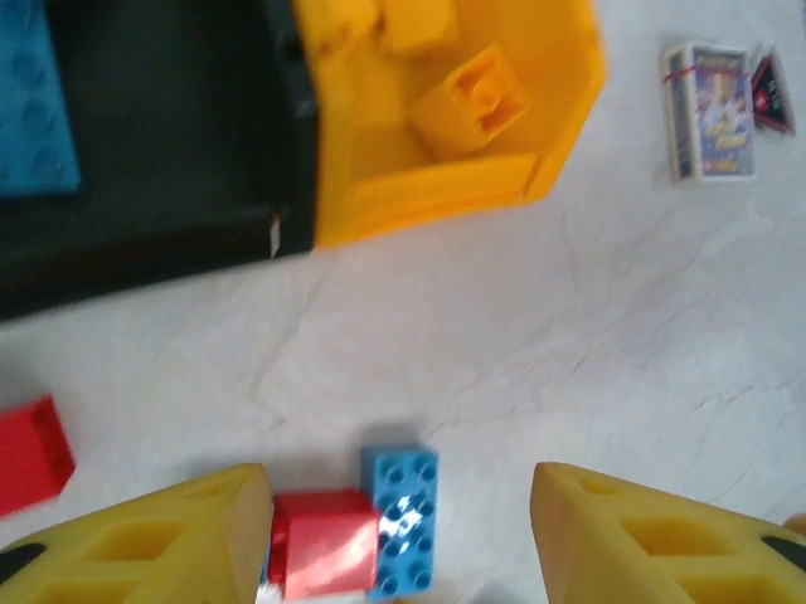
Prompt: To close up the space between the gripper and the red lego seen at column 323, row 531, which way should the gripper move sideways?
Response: left

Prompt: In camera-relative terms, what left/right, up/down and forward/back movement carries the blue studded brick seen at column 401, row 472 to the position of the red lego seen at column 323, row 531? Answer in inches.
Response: left by 1.2 in, down by 0.6 in and back by 0.9 in

